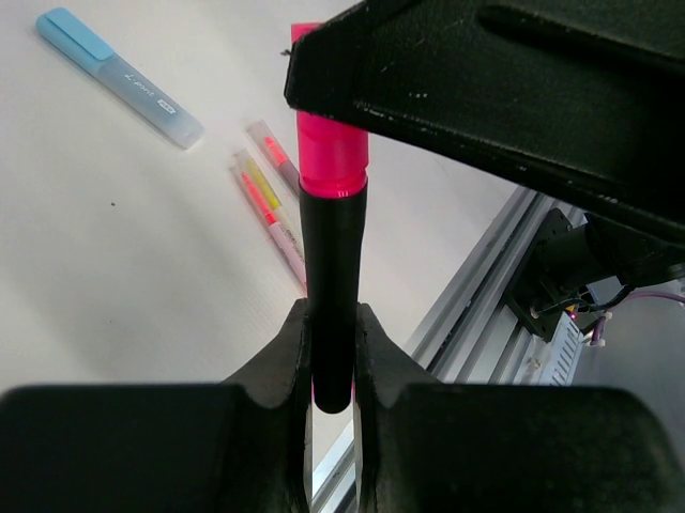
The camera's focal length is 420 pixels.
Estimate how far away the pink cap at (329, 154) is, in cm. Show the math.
Physical size ≈ 1.5 cm
Opposite edges: (299, 154), (367, 154)
Size in pixels = 367 - 299 = 68 px
Distance = focal length · physical size / size in pixels = 420 · 1.5 / 68 = 9.3 cm
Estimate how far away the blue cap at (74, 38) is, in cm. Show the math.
Physical size ≈ 2.2 cm
Opposite edges: (62, 52), (85, 26)
Size in pixels = √((85 - 62)² + (52 - 26)²) = 35 px
Distance = focal length · physical size / size in pixels = 420 · 2.2 / 35 = 26.4 cm
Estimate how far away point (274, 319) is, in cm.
28.4
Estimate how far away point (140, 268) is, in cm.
25.0
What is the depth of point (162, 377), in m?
0.23
